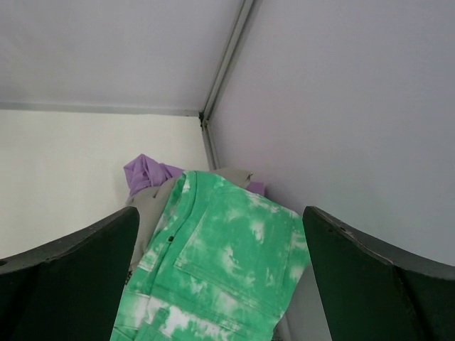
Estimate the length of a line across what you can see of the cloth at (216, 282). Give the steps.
Real size ≈ 20.0 cm
Edges: (147, 249), (282, 314)
Size in the image = sqrt((282 - 147)^2 + (314 - 249)^2) = 150 px
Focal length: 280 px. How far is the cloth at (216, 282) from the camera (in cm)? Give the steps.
Distance = focal length * real size / size in the image = 280 * 20.0 / 150 = 37.3 cm
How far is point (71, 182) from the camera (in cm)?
59.5
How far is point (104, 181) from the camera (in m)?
0.62
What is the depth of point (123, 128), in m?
0.70
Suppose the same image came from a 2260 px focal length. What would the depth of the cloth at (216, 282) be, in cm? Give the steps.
Distance = focal length * real size / size in the image = 2260 * 20.0 / 150 = 301.3 cm
